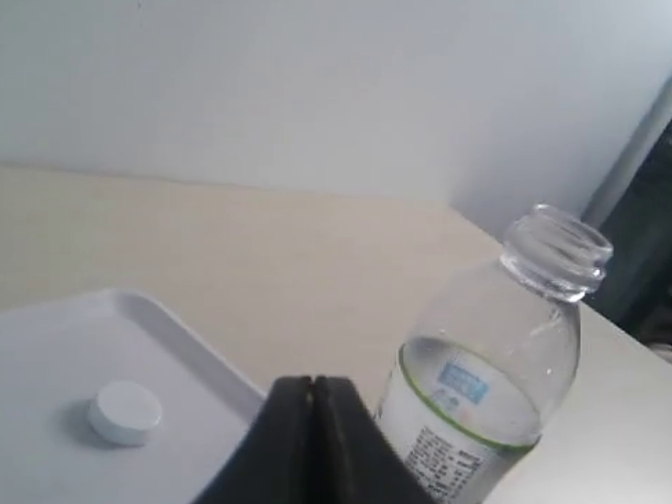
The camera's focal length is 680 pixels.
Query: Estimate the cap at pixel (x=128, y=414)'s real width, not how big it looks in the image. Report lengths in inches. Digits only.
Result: 1.5
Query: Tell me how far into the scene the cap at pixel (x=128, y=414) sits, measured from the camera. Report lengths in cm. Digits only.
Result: 38.3
